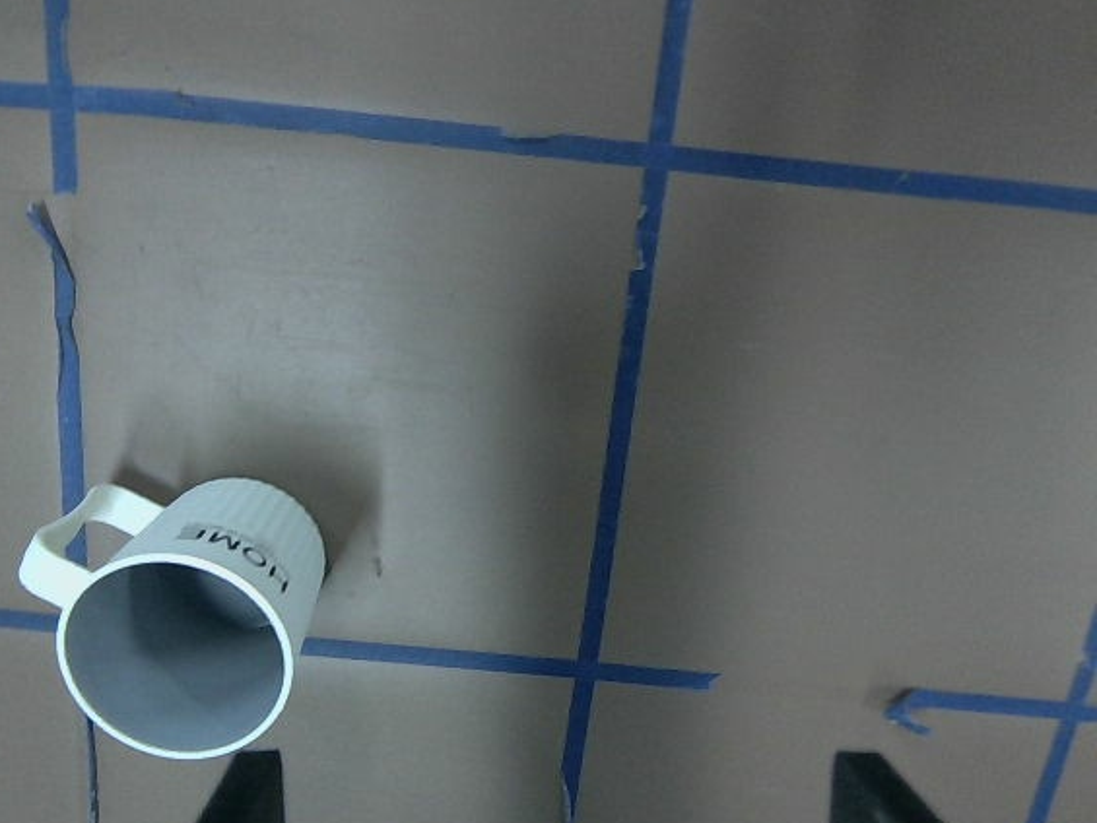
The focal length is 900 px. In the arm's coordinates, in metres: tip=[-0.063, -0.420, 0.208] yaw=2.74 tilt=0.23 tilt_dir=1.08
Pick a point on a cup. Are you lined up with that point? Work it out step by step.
Cup: at (162, 666)
Going straight down, the gripper lands at: (521, 414)
Gap right in the image ~ -0.138 m
Gap up in the image ~ -0.081 m
Image right, in the arm's axes = (cos(yaw), sin(yaw)) = (cos(2.74), sin(2.74)) = (-0.920, 0.391)
Image up, in the arm's axes = (-sin(yaw), cos(yaw)) = (-0.391, -0.920)
Move = gap right * image right + gap up * image up = -0.138 * (-0.920, 0.391) + (-0.081) * (-0.391, -0.920) = (0.159, 0.021) m
New position = tip + move = (-0.063, -0.420) + (0.159, 0.021) = (0.096, -0.399) m
Distance to move = sqrt(0.159**2 + 0.021**2) = 0.160 m
Lined up (within 0.02 m)? 0.160 >= 0.02, so no
